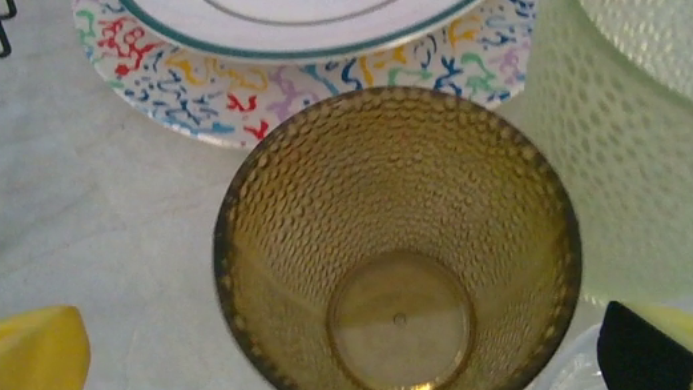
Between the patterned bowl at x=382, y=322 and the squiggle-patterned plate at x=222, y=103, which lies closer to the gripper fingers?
The patterned bowl
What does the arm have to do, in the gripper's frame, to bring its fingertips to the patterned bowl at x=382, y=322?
Right 0.5 inches, down 2.0 inches, forward 2.0 inches
